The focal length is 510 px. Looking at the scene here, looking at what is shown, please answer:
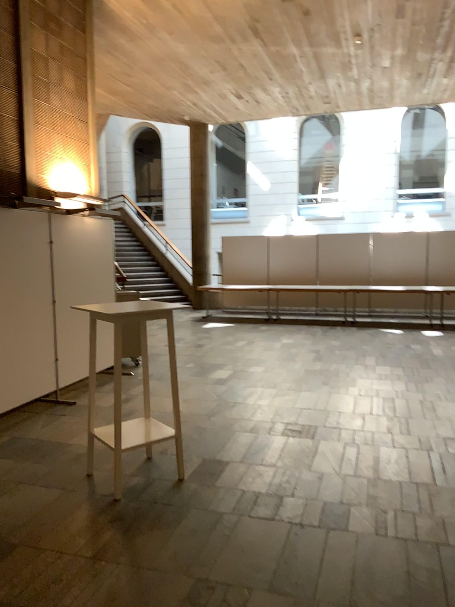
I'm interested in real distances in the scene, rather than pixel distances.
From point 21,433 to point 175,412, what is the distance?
1678mm

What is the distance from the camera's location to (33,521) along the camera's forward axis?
2883 millimetres

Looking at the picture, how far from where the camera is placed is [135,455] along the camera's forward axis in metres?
3.74

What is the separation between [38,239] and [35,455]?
206cm

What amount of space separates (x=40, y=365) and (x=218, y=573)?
317cm

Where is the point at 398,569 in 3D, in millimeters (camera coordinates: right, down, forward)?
(827, 1311, 2434)

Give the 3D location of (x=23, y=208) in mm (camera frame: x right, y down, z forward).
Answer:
(-1864, -810, 4645)

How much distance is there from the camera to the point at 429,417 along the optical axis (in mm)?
4531

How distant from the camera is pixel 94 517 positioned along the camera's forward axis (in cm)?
292

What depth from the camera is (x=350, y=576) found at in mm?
2379

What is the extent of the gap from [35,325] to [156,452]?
6.28 ft

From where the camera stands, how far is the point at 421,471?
3500 mm

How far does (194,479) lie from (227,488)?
261 mm

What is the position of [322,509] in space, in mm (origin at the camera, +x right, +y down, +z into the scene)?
(567, 1260, 2992)

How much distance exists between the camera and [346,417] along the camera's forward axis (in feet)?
15.0

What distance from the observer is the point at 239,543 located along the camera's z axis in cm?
265

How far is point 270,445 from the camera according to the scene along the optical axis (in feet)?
13.0
